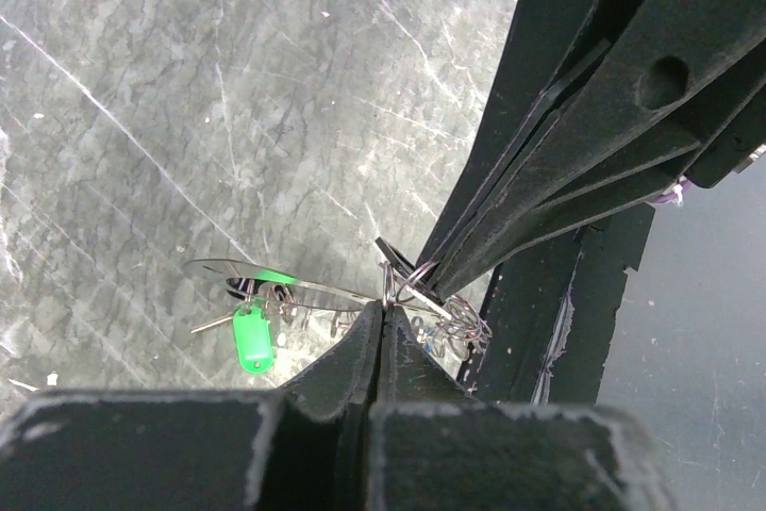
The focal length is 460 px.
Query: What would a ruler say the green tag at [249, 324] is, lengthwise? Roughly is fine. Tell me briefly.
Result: It's 42 mm long.
